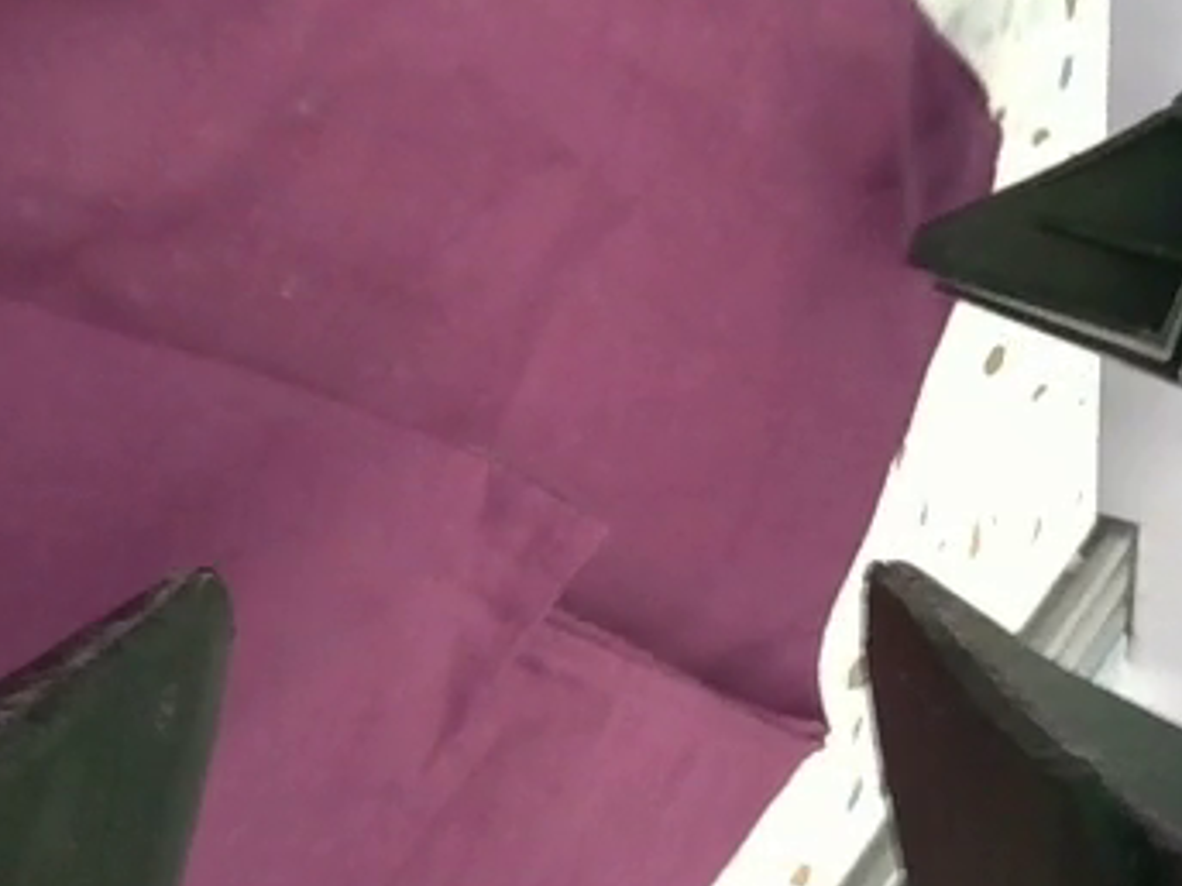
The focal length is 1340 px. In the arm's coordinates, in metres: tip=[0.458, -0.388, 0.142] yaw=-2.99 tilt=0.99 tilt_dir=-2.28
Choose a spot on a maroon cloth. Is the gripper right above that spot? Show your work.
Maroon cloth: pixel (197, 39)
Going straight down, the gripper lands at: (158, 430)
Offset right in the image ~ 0.033 m
Offset up in the image ~ 0.055 m
Image right, in the arm's axes = (cos(yaw), sin(yaw)) = (cos(-2.99), sin(-2.99)) = (-0.989, -0.151)
Image up, in the arm's axes = (-sin(yaw), cos(yaw)) = (0.151, -0.989)
Move = offset right * image right + offset up * image up = 0.033 * (-0.989, -0.151) + 0.055 * (0.151, -0.989) = (-0.024, -0.059) m
Goal = tip + move = (0.458, -0.388) + (-0.024, -0.059) = (0.434, -0.447) m
Length of the move = sqrt((-0.024)**2 + (-0.059)**2) = 0.064 m
Lined up (within 0.02 m)? 0.064 >= 0.02, so no
